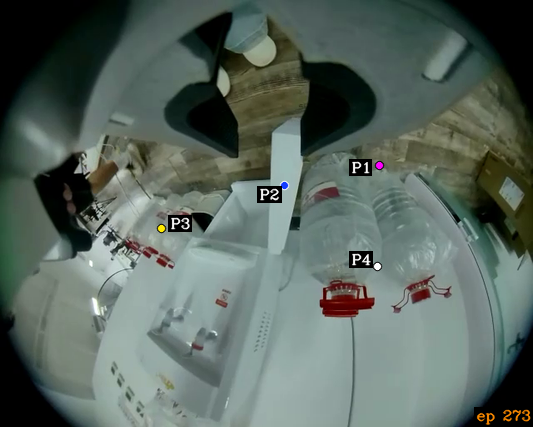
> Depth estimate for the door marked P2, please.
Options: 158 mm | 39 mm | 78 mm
158 mm
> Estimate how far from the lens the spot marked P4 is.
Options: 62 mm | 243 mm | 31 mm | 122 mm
243 mm
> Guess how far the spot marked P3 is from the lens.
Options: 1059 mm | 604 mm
604 mm
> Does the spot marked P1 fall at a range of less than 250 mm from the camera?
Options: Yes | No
No
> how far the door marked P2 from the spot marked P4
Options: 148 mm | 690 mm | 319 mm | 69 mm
319 mm
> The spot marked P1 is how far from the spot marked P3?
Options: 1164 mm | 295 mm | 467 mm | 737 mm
1164 mm
